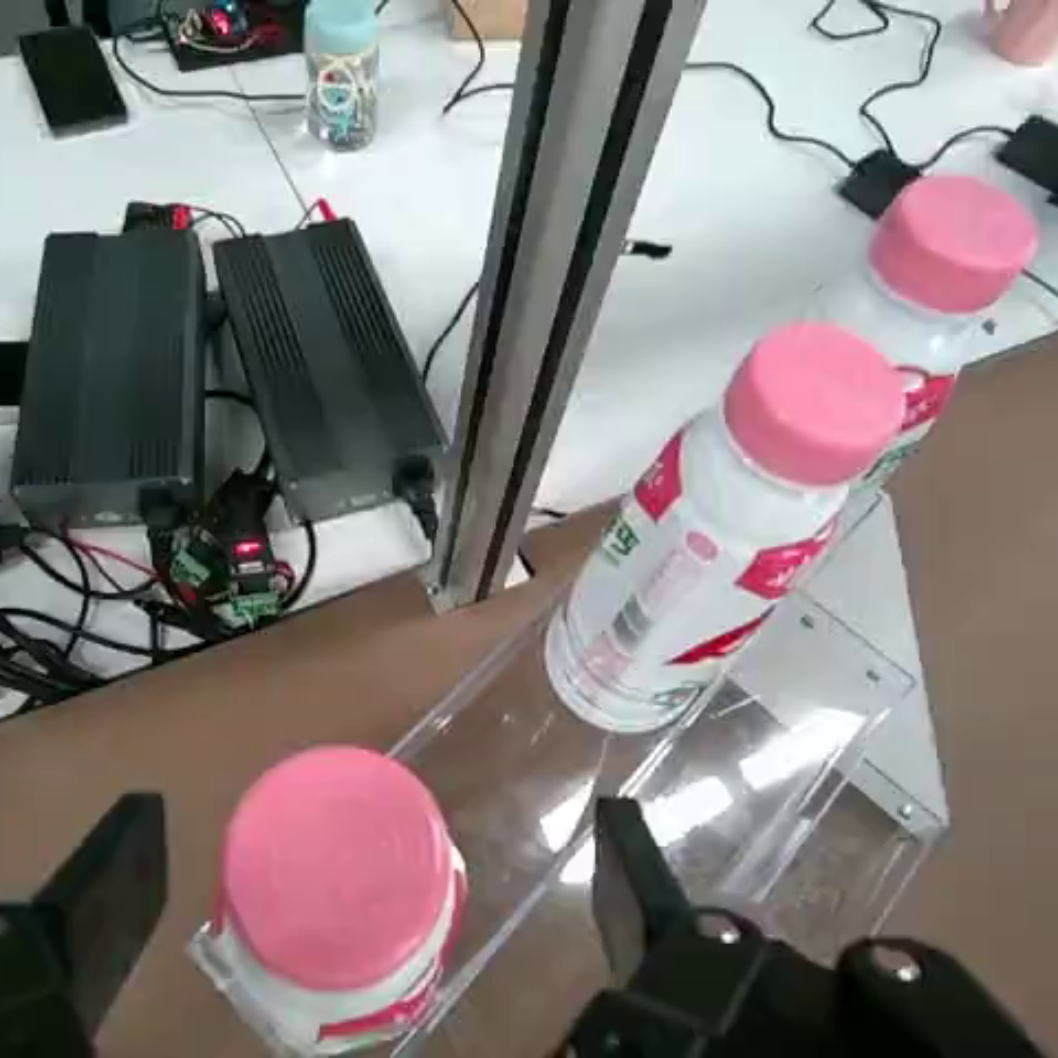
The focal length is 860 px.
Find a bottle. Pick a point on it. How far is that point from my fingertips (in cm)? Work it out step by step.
Where the fingertips would meet: at (383, 818), depth ~ 15.6 cm
Bottle: at (717, 530), depth ~ 22.6 cm
Ahead = object depth - fingertip depth = 22.6 - 15.6 = 7.0 cm
Right of the fingertips ~ 8.5 cm
Down from the fingertips ~ -5.4 cm
Total distance = sqrt(ahead**2 + right**2 + down**2) = sqrt(7.0**2 + 8.5**2 + (-5.4)**2) = 12.3 cm
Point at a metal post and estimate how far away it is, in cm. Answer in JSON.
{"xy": [605, 65], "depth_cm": 24.5}
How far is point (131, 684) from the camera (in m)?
0.55
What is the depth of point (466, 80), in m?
0.90
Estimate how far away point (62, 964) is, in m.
0.11
